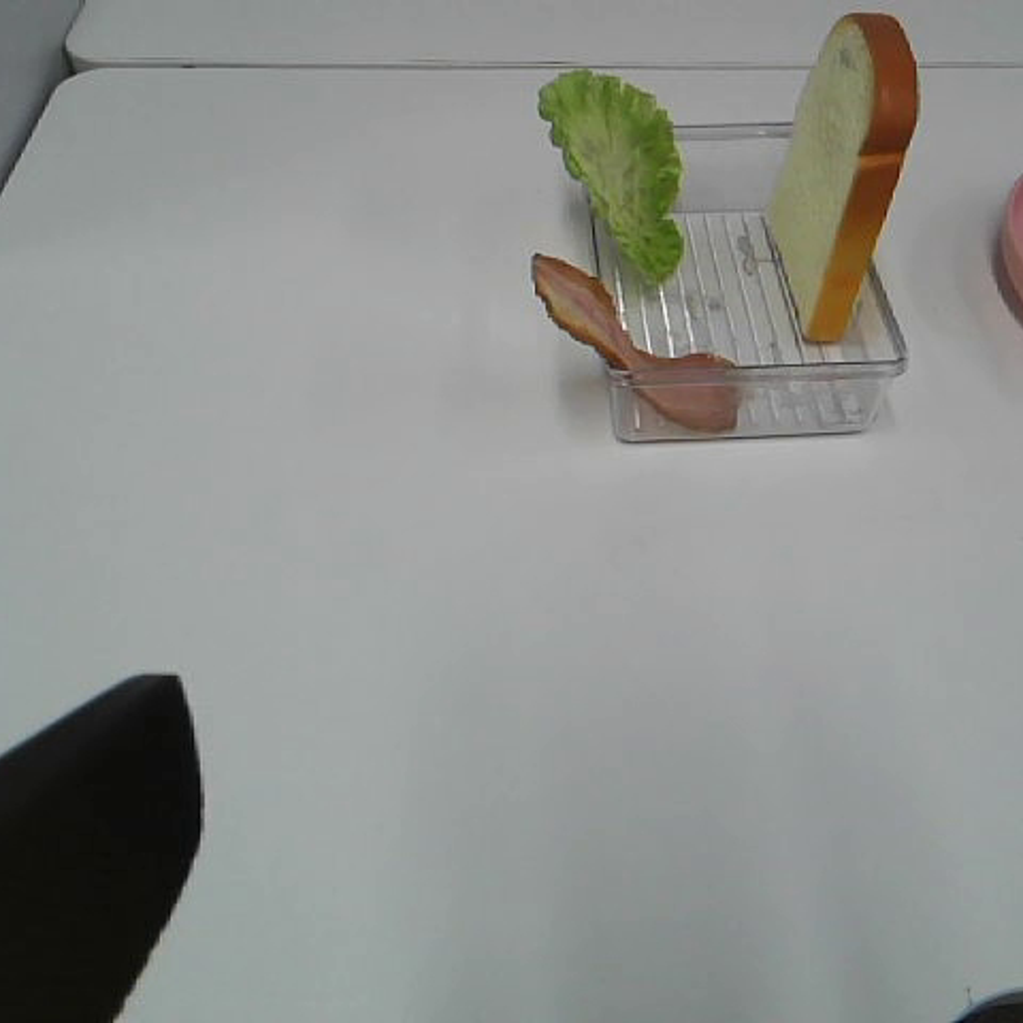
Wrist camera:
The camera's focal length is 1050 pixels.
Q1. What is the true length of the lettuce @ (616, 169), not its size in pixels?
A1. Approx. 103 millimeters

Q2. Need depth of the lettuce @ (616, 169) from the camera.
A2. Approx. 555 millimeters

